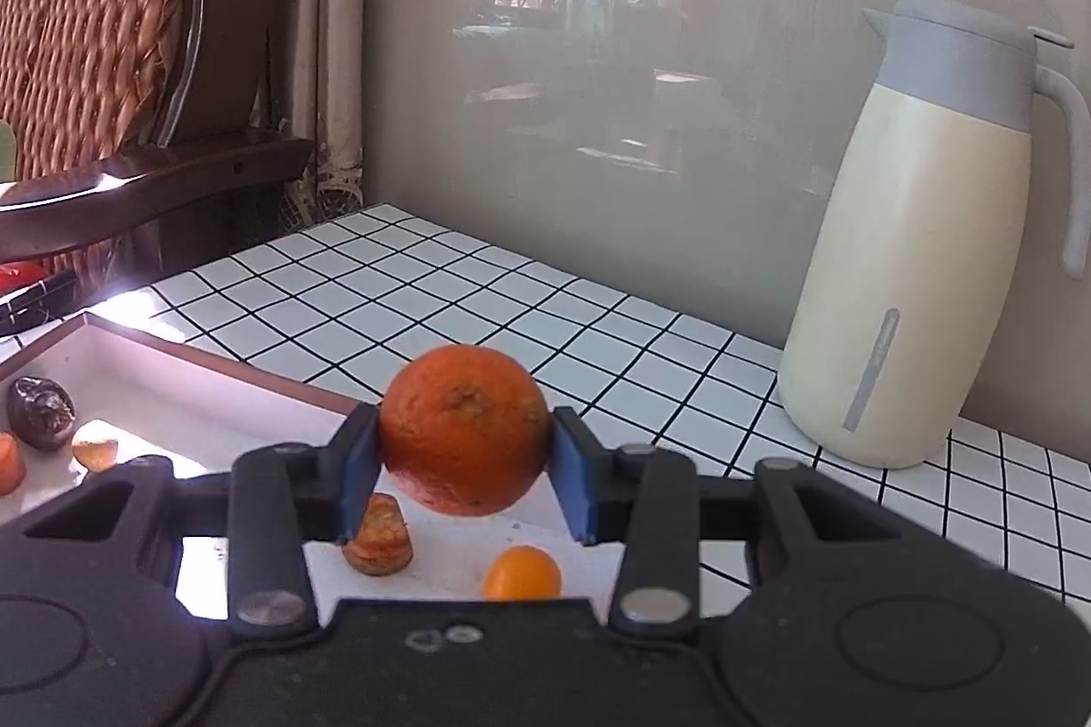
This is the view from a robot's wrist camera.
teleop here, will the large orange @ [464, 430] fit between the pads at 8 centimeters open? (yes/no)
Answer: yes
How far are the box @ [147, 362] and the dark wrinkled fruit @ [40, 412] from each other in centimeters? A rough figure will do. Tell me briefly.
Answer: It's about 7 centimeters.
Which is closer: the dark wrinkled fruit @ [40, 412], the large orange @ [464, 430]? Tell me briefly.
Answer: the large orange
I need to know which of the black-and-white checked tablecloth @ [482, 292] and the cream thermos jug @ [926, 233] is farther from the camera. Tell me briefly.
Answer: The more distant is the black-and-white checked tablecloth.
